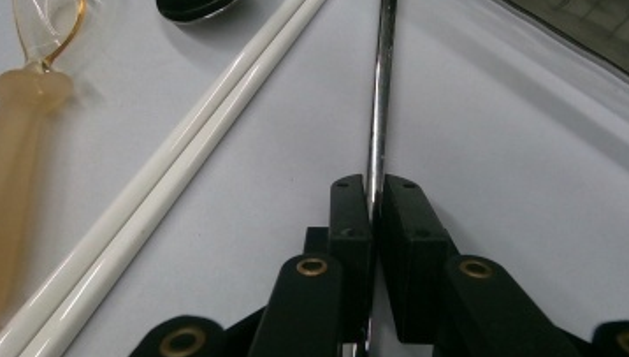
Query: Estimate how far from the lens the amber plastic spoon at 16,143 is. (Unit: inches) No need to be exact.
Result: Roughly 5 in from the viewpoint.
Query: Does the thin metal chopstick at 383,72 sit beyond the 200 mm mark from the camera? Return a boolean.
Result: False
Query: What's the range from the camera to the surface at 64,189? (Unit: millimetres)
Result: Close to 121 mm.
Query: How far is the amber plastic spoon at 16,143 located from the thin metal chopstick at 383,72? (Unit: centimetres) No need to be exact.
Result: They're about 12 cm apart.
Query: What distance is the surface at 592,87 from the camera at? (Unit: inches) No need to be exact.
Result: Maybe 5 in.
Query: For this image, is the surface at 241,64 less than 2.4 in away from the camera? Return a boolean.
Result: False
